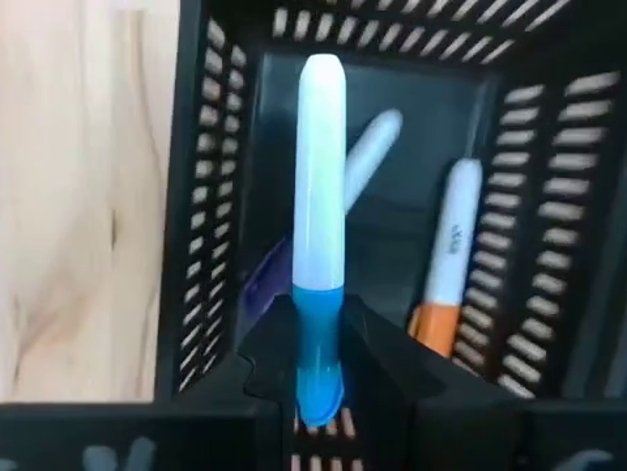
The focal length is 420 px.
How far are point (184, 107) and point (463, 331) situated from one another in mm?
124

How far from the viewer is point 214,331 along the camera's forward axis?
14.0cm

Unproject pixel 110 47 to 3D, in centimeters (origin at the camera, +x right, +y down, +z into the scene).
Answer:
(-7.0, -6.5, 14.0)

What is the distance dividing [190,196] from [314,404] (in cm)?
5.8

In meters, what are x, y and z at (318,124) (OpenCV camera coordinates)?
(0.001, -0.024, 0.093)

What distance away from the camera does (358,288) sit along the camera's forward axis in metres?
0.163

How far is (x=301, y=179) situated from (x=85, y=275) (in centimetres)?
10.4

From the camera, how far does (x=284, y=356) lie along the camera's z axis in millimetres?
73

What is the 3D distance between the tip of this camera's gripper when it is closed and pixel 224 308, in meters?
0.050

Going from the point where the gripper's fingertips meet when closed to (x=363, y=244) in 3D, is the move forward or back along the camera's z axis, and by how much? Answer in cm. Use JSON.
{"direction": "forward", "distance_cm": 5.0}

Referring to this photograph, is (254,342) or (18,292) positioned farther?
(18,292)

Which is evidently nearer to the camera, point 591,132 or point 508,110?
point 591,132

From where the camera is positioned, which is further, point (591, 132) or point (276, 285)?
point (276, 285)

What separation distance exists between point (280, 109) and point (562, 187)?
89 millimetres

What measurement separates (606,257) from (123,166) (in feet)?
0.493

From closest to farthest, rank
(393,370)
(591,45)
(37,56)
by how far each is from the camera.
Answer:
(393,370), (591,45), (37,56)

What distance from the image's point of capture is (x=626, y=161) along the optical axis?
0.111 meters

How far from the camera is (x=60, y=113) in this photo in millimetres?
142

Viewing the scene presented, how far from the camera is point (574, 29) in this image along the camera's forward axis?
118mm

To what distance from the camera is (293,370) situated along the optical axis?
0.074 m

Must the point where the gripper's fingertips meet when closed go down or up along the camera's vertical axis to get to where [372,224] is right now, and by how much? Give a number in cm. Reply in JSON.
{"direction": "up", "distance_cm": 2.3}

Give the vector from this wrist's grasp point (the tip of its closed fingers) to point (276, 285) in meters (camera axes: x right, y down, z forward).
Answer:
(-0.014, -0.001, 0.042)

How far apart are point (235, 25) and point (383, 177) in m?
0.071

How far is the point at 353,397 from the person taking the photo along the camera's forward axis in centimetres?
9.1

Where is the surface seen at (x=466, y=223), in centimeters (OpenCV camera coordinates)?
(5.3, -0.4, 15.2)

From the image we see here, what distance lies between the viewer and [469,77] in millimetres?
150

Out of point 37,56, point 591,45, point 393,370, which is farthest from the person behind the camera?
point 37,56
